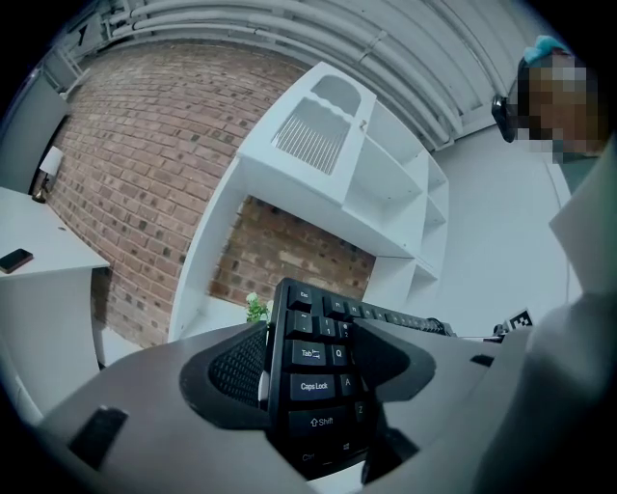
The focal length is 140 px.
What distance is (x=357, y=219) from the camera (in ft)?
1.327

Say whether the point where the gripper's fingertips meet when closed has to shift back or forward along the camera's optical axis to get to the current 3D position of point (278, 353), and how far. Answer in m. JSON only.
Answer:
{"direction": "back", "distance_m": 0.025}

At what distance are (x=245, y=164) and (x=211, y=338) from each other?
375 mm

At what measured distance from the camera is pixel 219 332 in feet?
0.243

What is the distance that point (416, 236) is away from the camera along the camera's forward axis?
0.524 meters

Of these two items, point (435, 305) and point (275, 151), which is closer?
point (275, 151)

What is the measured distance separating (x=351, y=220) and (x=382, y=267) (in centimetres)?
36.7

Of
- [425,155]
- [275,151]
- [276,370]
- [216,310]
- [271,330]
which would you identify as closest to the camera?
[276,370]

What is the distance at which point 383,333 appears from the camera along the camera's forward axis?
3.10 inches

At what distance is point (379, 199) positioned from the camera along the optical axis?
28.90 inches

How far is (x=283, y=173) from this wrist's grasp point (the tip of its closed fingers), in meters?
0.315

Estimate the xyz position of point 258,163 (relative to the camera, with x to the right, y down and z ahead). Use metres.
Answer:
(-0.117, -0.195, 0.304)

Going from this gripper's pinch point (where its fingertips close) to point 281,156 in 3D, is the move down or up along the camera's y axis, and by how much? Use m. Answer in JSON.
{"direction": "up", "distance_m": 0.268}

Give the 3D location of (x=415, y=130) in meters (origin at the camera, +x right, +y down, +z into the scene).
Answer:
(0.995, -1.077, 0.949)

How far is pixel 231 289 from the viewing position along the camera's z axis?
0.553 meters

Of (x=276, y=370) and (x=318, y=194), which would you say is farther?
(x=318, y=194)

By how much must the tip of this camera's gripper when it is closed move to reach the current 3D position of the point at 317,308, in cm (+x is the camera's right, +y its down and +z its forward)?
(-0.1, -0.3, 0.3)

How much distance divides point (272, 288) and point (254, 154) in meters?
0.508

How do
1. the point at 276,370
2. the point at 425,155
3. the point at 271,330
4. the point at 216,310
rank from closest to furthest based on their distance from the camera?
the point at 276,370
the point at 271,330
the point at 216,310
the point at 425,155

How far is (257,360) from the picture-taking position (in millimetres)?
86

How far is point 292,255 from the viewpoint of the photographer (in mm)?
644

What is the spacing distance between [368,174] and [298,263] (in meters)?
0.527

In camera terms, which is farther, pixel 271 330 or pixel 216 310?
pixel 216 310

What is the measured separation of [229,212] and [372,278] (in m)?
0.685

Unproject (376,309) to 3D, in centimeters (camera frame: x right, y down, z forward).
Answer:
(6.6, 6.1, 12.7)

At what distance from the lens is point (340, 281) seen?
28.62 inches

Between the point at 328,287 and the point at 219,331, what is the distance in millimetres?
663
